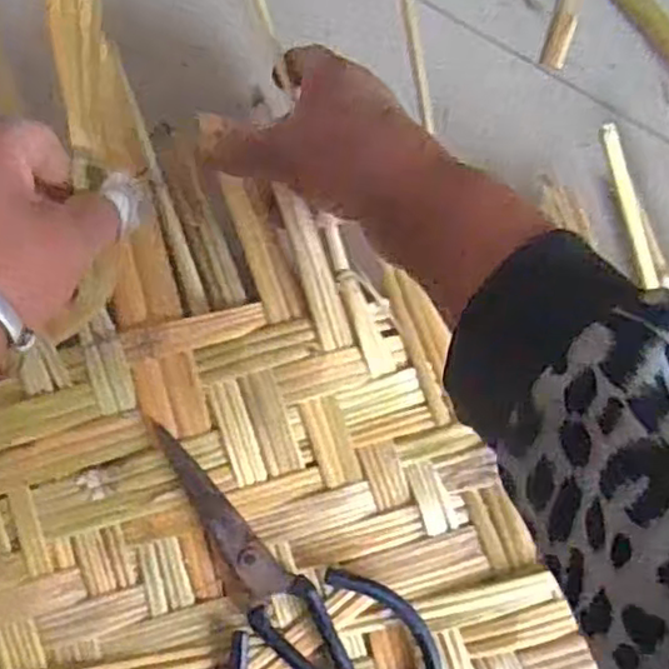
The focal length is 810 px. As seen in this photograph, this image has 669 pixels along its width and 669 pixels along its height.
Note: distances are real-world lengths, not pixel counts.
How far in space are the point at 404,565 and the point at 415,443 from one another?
0.062 meters

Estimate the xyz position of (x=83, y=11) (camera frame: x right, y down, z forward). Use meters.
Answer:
(-0.111, -0.141, 0.361)

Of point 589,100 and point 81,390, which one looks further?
point 589,100

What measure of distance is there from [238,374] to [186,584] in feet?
0.346

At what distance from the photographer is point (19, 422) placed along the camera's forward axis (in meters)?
0.371

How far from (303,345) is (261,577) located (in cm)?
11.6

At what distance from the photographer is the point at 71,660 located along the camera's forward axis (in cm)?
37.1

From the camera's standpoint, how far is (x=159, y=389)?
385 millimetres

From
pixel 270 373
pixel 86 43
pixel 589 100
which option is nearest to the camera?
pixel 86 43

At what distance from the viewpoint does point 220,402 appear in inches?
15.44

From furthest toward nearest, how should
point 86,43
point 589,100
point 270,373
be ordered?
point 589,100, point 270,373, point 86,43

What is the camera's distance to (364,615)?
0.391 metres

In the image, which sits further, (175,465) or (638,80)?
(638,80)

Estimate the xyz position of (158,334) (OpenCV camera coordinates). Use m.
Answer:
(-0.085, 0.000, 0.388)

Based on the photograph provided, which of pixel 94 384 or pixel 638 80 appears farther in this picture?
pixel 638 80

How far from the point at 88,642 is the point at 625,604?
254 mm

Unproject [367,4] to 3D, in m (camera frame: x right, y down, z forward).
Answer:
(0.018, -0.188, 0.480)

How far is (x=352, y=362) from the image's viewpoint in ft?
1.351

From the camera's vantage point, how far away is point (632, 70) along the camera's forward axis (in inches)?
19.47

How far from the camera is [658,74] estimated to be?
496 mm

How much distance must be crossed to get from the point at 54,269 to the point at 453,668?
26.9cm

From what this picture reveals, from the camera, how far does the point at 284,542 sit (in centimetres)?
39.0

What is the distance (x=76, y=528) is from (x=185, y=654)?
81 millimetres
